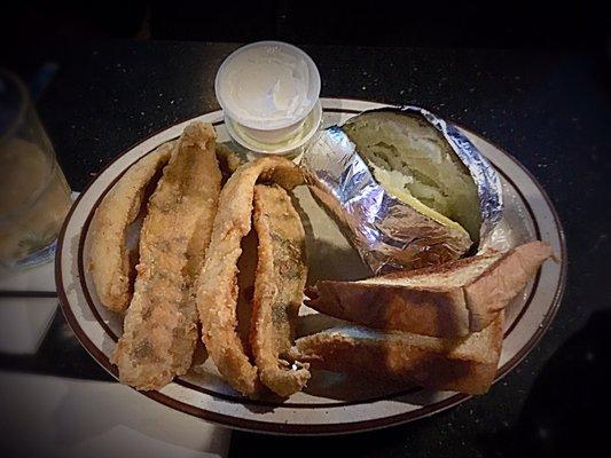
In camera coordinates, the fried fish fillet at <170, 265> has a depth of 59.3 cm.
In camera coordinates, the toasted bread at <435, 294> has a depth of 54.4 cm.
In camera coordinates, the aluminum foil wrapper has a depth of 58.1 cm.
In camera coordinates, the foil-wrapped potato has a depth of 60.7 cm.
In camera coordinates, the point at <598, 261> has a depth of 61.2 cm.
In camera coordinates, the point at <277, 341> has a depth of 58.1 cm.
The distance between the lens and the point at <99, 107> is 74.3 cm.
